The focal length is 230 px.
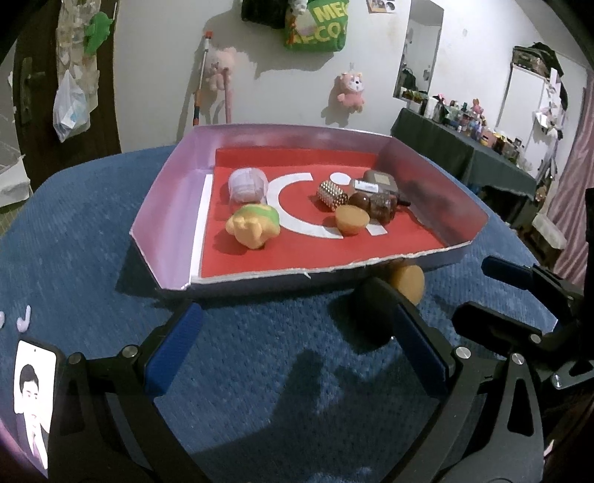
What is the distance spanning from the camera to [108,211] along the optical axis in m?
0.217

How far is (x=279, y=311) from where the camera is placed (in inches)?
6.34

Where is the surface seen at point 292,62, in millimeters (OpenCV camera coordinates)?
(-12, -965, 1004)

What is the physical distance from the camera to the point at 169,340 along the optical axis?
2.88 inches

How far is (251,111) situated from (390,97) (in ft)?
2.977

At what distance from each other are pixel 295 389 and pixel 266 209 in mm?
140

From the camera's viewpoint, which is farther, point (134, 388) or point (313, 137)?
point (313, 137)

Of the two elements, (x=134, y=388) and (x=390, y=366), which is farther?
(x=390, y=366)

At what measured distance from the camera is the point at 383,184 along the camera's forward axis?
0.291m

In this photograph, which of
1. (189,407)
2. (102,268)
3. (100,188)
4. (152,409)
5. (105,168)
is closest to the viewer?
(152,409)

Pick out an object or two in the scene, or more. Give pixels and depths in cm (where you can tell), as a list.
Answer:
- orange ball [408,279]: 16.2 cm
- shallow pink box [171,186]: 19.1 cm
- black cylinder [371,316]: 14.2 cm
- clear cup [248,184]
- orange dome [351,220]: 22.9 cm
- phone [35,398]

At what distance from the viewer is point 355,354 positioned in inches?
5.53

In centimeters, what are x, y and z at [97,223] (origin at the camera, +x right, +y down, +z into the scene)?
(-23.7, -1.6, 20.0)

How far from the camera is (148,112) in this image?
1014 mm

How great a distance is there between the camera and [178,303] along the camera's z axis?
0.151 m

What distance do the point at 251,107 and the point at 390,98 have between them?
2.948 ft

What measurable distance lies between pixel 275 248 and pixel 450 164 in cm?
117.1

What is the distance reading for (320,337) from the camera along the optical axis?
0.149 meters
